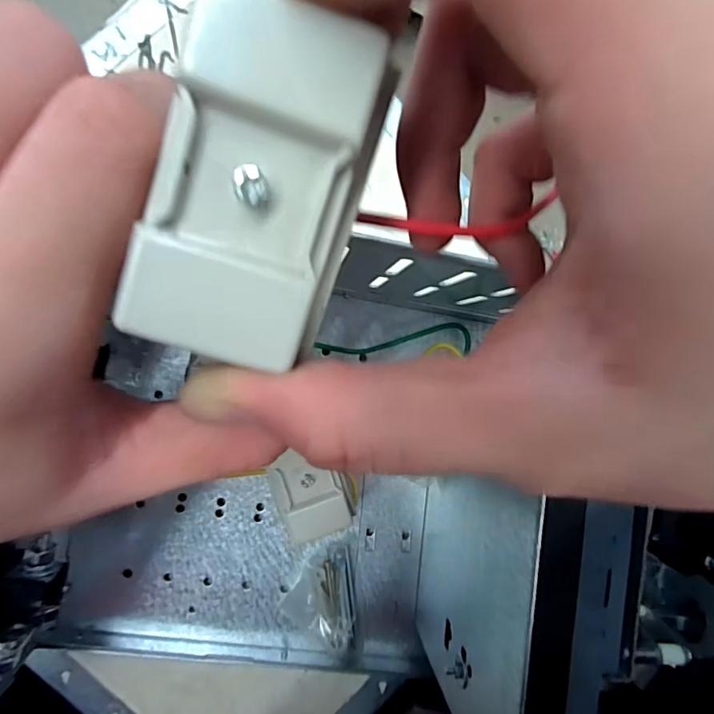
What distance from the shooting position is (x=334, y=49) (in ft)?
0.25

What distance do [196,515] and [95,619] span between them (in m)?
0.09

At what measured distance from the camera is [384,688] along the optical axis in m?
0.35

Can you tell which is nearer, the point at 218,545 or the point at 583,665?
the point at 583,665

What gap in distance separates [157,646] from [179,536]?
0.07m

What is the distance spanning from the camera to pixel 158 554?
31.7 cm

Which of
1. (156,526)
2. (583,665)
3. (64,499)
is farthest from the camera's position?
(156,526)

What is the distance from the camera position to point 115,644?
0.30 m

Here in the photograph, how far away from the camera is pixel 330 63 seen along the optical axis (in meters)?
0.08

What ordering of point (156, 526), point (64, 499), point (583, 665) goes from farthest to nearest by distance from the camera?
point (156, 526)
point (583, 665)
point (64, 499)

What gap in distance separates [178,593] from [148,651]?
0.04 meters

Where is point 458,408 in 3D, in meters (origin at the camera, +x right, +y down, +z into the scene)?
(0.017, 0.009, 0.083)

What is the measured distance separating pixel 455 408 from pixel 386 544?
279mm

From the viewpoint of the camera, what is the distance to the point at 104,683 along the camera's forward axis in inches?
12.63

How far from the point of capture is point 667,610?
0.30 metres

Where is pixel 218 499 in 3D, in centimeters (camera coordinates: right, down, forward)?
(-9.0, 9.3, 32.3)

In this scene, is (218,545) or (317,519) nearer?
(317,519)

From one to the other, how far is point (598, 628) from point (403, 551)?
0.13m

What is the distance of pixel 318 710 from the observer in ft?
1.12

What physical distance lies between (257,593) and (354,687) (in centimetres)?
10.0

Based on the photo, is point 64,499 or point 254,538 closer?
point 64,499

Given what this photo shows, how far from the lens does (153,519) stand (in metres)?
0.32

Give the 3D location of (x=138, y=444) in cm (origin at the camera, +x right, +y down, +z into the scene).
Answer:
(-5.2, 2.1, 11.9)
